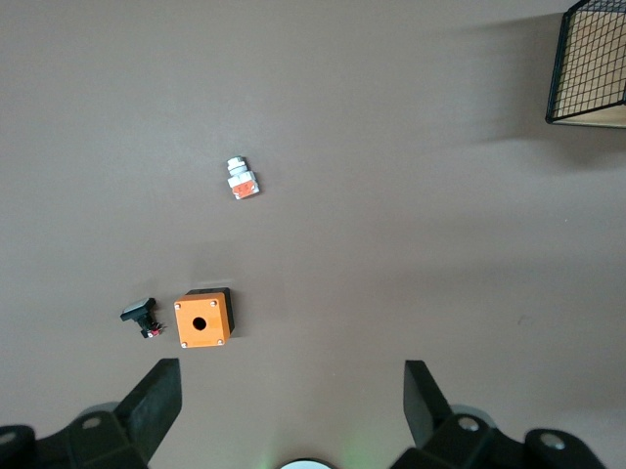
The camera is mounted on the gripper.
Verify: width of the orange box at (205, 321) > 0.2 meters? No
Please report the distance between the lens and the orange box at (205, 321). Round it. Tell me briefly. The orange box at (205, 321) lies at roughly 59 centimeters from the camera.
